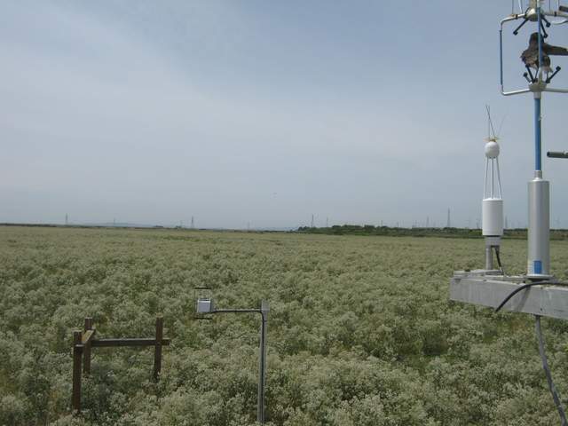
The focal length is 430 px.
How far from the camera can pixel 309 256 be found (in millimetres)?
32906

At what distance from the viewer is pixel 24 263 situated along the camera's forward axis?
20797 millimetres

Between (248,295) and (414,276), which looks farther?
(414,276)

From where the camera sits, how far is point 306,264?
26.5 meters

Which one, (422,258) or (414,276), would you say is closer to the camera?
(414,276)

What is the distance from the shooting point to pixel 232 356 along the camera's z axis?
919 centimetres

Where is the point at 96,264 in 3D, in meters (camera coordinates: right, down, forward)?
(-9.63, 2.62, 22.19)

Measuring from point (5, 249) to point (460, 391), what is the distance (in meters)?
29.9

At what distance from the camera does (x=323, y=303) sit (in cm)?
1566

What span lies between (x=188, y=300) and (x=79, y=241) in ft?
90.4

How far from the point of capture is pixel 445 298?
1659 centimetres

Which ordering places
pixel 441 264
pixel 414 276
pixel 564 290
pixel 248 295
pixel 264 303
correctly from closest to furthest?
pixel 564 290 → pixel 264 303 → pixel 248 295 → pixel 414 276 → pixel 441 264

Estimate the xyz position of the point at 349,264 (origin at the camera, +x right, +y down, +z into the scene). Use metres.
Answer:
(4.23, 3.31, 28.05)

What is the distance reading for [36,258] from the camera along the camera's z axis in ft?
75.7

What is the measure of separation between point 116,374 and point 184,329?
3.47 metres

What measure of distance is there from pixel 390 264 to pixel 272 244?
2131cm

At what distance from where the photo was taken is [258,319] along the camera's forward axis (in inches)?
523

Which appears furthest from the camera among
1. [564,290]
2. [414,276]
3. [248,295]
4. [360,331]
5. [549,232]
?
[414,276]

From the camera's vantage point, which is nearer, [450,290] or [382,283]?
[450,290]

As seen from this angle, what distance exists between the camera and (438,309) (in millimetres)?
15023

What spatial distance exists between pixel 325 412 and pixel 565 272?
869 inches

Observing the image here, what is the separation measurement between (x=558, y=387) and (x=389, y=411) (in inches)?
131

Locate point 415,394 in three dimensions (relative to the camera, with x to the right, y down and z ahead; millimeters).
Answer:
(2351, 3238, 7715)
